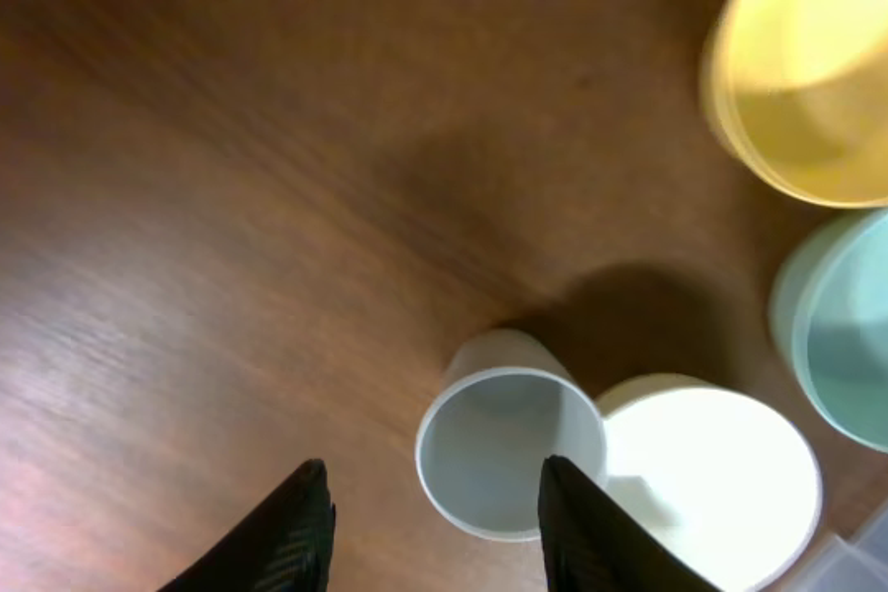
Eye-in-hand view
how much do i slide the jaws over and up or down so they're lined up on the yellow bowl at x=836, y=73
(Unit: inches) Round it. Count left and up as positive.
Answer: [-7, 2]
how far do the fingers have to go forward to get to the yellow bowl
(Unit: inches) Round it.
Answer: 8
